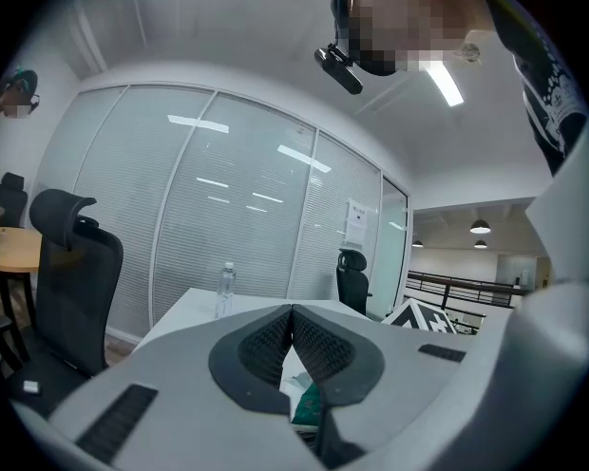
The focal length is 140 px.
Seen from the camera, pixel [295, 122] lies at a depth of 1.21 m.
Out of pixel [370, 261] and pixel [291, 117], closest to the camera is pixel [291, 117].
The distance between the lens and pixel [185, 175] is 0.84 m.
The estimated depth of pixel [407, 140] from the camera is 2.02 m.
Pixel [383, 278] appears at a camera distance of 1.73 m.
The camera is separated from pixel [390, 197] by 1.85 m.
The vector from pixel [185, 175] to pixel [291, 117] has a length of 1.12 m.
